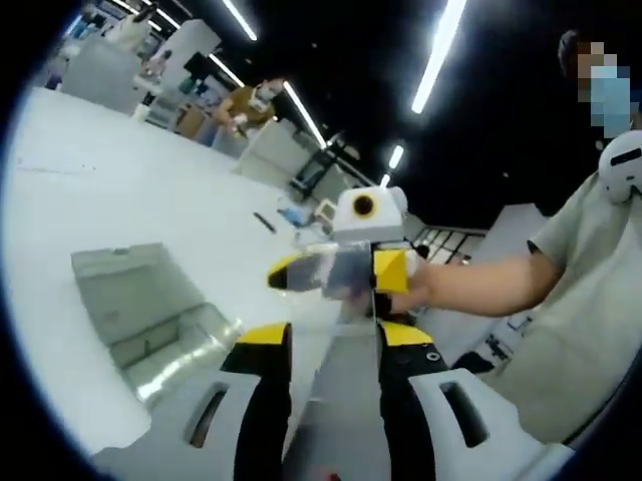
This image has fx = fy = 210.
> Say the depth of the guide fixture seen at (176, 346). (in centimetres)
17.8 cm
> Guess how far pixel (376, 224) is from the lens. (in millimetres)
222 mm
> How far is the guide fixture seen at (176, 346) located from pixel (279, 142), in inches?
51.2 in
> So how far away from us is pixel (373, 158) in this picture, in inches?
202.5 in
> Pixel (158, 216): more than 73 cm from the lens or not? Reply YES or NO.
NO
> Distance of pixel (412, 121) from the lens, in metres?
3.143 m
